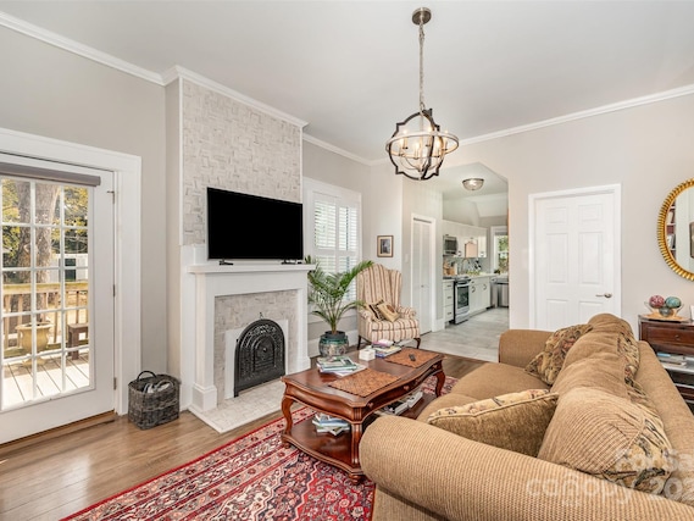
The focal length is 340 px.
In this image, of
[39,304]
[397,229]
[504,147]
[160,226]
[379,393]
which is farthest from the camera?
[397,229]

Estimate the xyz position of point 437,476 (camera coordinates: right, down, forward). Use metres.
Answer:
(0.26, 0.62, 0.97)

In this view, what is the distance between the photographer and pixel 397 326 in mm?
4534

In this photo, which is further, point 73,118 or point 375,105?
point 375,105

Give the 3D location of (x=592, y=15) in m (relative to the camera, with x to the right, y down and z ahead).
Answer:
(1.67, -1.67, 2.29)

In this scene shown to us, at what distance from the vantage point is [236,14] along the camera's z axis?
7.69 ft

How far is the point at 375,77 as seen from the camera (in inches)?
122

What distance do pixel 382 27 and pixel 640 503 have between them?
2.81 metres

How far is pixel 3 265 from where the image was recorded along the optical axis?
2.44 metres

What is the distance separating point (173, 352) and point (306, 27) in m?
2.89

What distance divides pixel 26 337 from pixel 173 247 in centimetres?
120

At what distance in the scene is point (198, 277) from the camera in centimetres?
305

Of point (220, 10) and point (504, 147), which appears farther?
point (504, 147)

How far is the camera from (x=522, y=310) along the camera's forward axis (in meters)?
4.14

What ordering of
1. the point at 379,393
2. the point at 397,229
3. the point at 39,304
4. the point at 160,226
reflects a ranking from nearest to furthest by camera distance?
the point at 379,393, the point at 39,304, the point at 160,226, the point at 397,229

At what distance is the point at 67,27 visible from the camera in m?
2.48

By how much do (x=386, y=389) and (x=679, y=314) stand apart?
3166 mm

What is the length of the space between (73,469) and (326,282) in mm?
2878

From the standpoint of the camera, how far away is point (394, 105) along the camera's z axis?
12.0 feet

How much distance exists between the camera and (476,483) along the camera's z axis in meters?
0.91

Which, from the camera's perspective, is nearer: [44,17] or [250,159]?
[44,17]

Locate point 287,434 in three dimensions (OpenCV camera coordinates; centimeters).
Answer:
(-41, 120, 236)

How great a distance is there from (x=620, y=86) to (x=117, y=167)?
461 cm
